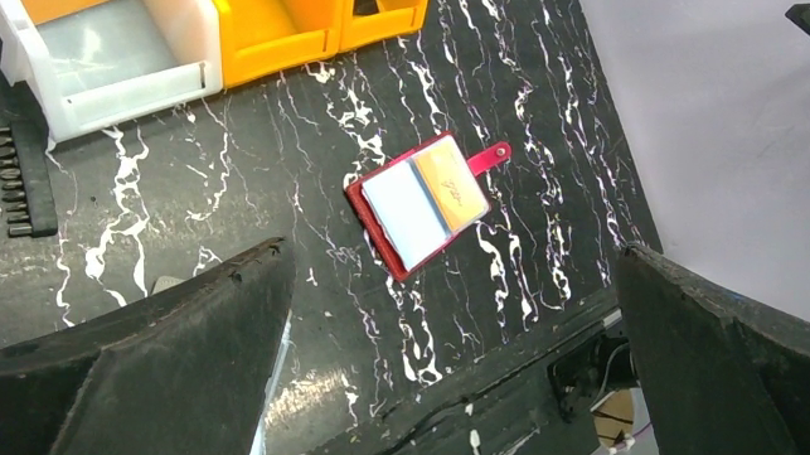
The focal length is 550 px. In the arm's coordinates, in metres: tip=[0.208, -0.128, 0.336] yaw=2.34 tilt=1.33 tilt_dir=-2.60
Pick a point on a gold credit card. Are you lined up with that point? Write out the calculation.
Gold credit card: pixel (442, 167)
Spot straight below the gripper: (143, 332)
Offset right in the image ≈ 0.247 m
Offset up in the image ≈ 0.186 m
Image right, in the arm's axes = (cos(yaw), sin(yaw)) = (cos(2.34), sin(2.34)) = (-0.696, 0.718)
Image up, in the arm's axes = (-sin(yaw), cos(yaw)) = (-0.718, -0.696)
Move = offset right × image right + offset up × image up = 0.247 × (-0.696, 0.718) + 0.186 × (-0.718, -0.696) = (-0.305, 0.048) m
New position = tip + move = (0.208, -0.128) + (-0.305, 0.048) = (-0.097, -0.080) m
Distance to move = √((-0.305)² + 0.048²) = 0.309 m
Lined up (within 0.02 m)? 0.309 ≥ 0.02, so no
